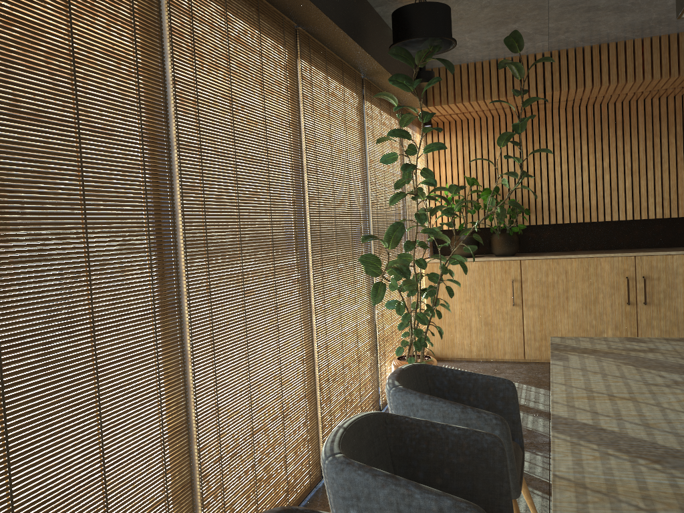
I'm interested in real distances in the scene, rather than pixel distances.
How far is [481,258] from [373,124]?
250 centimetres

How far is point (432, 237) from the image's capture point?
5967 mm

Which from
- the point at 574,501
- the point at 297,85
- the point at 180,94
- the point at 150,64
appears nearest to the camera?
the point at 574,501

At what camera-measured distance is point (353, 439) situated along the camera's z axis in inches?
91.3

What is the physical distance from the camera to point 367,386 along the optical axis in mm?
5082

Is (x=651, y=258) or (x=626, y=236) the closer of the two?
(x=651, y=258)

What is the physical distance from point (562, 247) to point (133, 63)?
6511 millimetres

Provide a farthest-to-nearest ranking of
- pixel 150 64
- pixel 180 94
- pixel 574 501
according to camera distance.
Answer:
1. pixel 180 94
2. pixel 150 64
3. pixel 574 501

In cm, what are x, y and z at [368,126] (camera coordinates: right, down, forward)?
(24, -118, 539)

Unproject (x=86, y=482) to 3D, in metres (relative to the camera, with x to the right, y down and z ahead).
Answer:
(-0.87, 0.77, 2.02)

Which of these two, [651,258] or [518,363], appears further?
[518,363]

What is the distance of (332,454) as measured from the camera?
209 centimetres

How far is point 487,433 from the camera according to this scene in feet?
8.09

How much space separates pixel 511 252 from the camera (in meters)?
7.28

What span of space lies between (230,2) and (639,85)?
5.08 m

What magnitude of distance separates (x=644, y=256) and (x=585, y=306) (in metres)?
0.85

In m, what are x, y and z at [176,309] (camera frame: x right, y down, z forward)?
(-0.71, 0.23, 2.54)

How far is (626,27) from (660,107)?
1812mm

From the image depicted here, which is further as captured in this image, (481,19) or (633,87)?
(633,87)

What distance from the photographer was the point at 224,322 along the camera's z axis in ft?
9.53

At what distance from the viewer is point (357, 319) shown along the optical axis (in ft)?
16.0

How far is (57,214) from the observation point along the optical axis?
1943mm

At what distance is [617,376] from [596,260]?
4256mm
